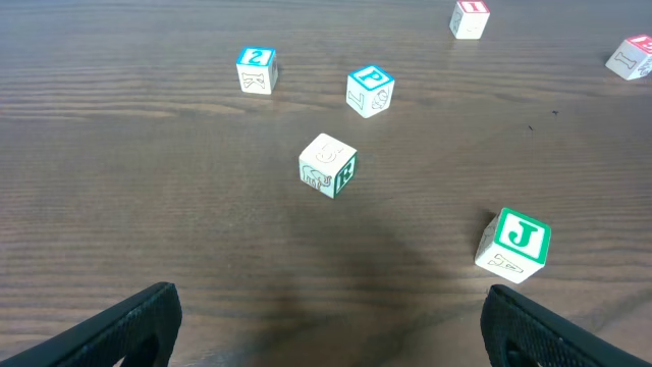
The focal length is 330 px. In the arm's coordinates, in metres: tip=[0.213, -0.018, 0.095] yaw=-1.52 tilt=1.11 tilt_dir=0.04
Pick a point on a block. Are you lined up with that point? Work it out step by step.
Block: pixel (514, 243)
Spot straight below the gripper: (320, 364)
Error right in the image: about 0.112 m
Error up in the image: about 0.058 m
Image right, in the arm's axes = (cos(yaw), sin(yaw)) = (cos(-1.52), sin(-1.52)) = (0.051, -0.999)
Image up, in the arm's axes = (-sin(yaw), cos(yaw)) = (0.999, 0.051)
Move = error right * image right + error up * image up = 0.112 * (0.051, -0.999) + 0.058 * (0.999, 0.051) = (0.064, -0.109) m
New position = tip + move = (0.213, -0.018) + (0.064, -0.109) = (0.277, -0.127) m
Distance to move = sqrt(0.064^2 + (-0.109)^2) = 0.126 m
Lined up (within 0.02 m)? 0.126 >= 0.02, so no
